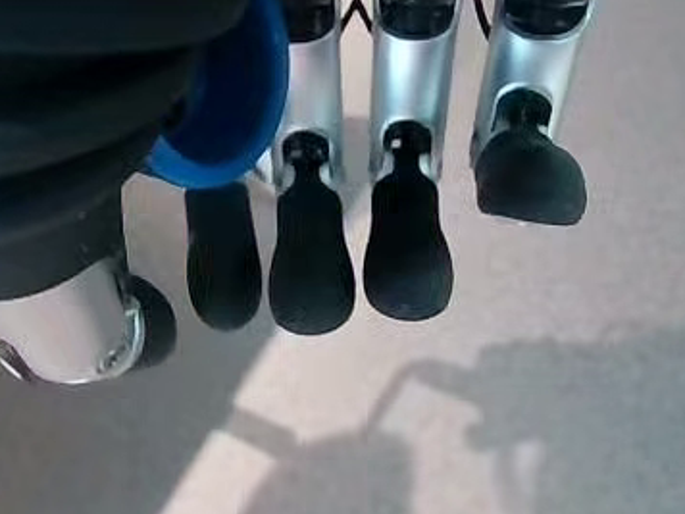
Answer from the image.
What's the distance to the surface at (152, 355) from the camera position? 0.123 m
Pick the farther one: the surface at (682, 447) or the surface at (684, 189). the surface at (684, 189)
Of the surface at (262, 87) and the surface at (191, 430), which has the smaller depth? the surface at (262, 87)
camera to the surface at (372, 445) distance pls 0.475 m
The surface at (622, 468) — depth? 0.417 m
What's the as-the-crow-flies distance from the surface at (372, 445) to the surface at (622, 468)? 0.178 m
